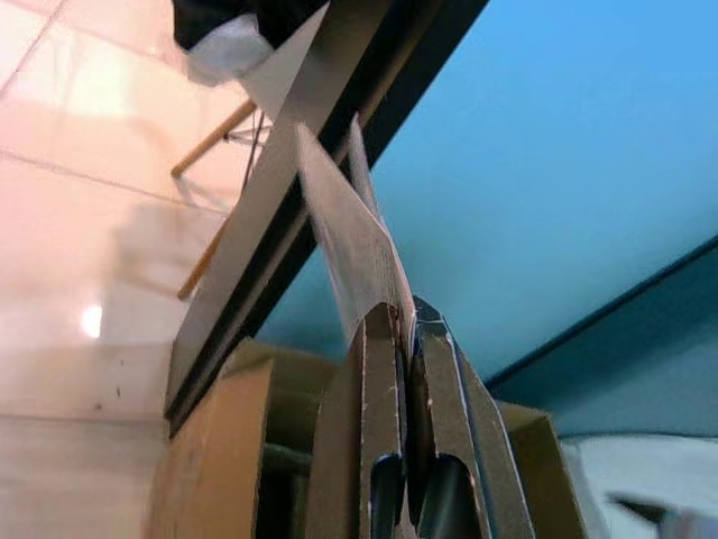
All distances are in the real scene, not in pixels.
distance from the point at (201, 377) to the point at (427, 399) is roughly 0.70 m
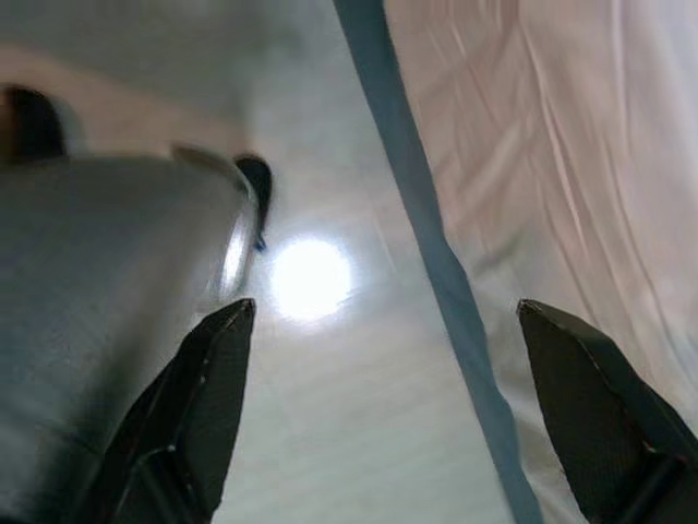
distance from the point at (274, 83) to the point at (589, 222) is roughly 0.47 m
